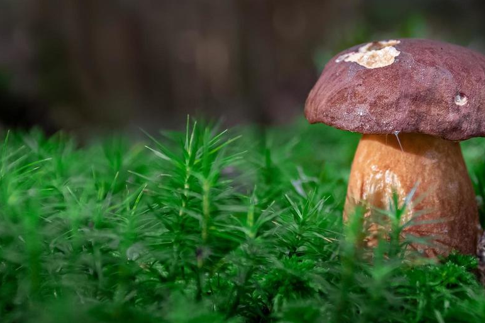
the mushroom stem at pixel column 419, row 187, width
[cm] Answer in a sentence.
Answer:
The width of the mushroom stem at pixel column 419, row 187 is 4.3 cm.
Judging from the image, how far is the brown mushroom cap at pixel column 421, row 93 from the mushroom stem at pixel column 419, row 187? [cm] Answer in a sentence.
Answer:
The actual distance between the brown mushroom cap at pixel column 421, row 93 and the mushroom stem at pixel column 419, row 187 is close to 4.2 cm.
